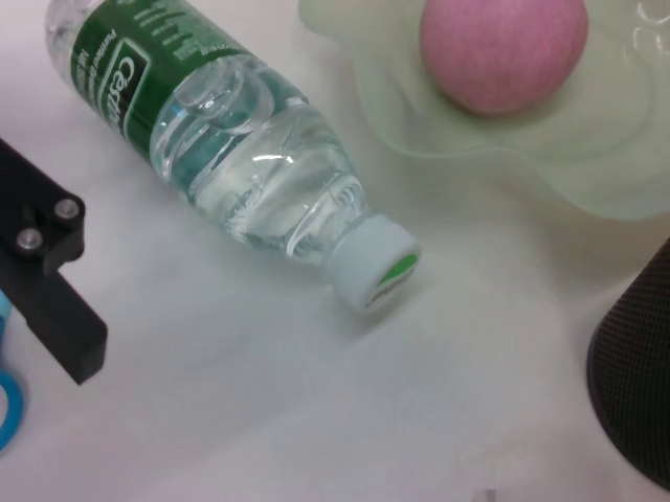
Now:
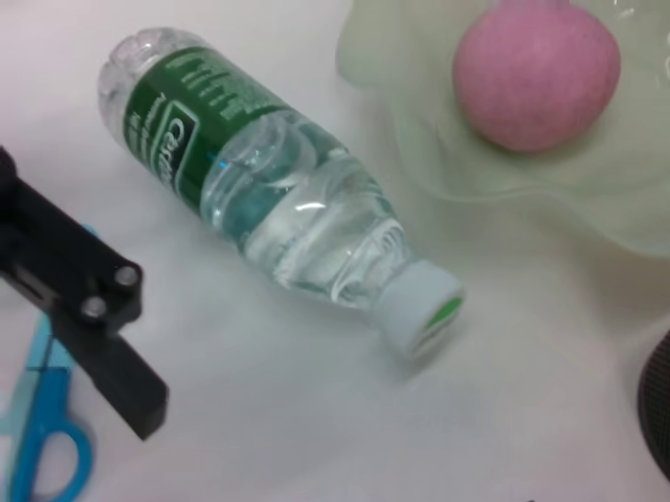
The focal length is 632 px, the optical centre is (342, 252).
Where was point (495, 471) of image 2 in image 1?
[443, 430]
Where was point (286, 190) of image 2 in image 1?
[242, 137]
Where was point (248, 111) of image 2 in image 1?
[204, 52]
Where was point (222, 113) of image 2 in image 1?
[175, 53]
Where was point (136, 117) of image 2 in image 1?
[84, 55]
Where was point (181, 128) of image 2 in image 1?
[132, 67]
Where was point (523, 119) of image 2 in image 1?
[489, 79]
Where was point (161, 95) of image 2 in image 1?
[112, 32]
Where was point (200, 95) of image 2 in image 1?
[153, 34]
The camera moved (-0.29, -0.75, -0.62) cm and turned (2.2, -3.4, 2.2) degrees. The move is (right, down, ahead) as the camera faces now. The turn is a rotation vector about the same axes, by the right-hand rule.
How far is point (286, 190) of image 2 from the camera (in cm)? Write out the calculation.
Match in image 1: (242, 137)
Lens distortion: small
Corrected for the turn = (242, 137) rotated by (-2.2, 3.4, -2.2) degrees = (277, 166)
Disparity in y = 166 - 190 = -24 px
Pixels from centre = 166 - 252 = -86 px
Depth = (focal length * move down - pixels from centre * move ahead) / disparity = (632 * (-0.75) - (-86) * (-0.62)) / (-24) = (-474 - 53.32) / (-24) = -527.32 / (-24) = 22.0 cm
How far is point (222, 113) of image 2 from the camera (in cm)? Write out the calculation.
Match in image 1: (175, 53)
Lens distortion: small
Corrected for the turn = (175, 53) rotated by (-2.2, 3.4, -2.2) degrees = (209, 88)
Disparity in y = 88 - 113 = -25 px
Pixels from centre = 88 - 252 = -164 px
Depth = (focal length * move down - pixels from centre * move ahead) / disparity = (632 * (-0.75) - (-164) * (-0.62)) / (-25) = (-474 - 101.68) / (-25) = -575.68 / (-25) = 23.0 cm
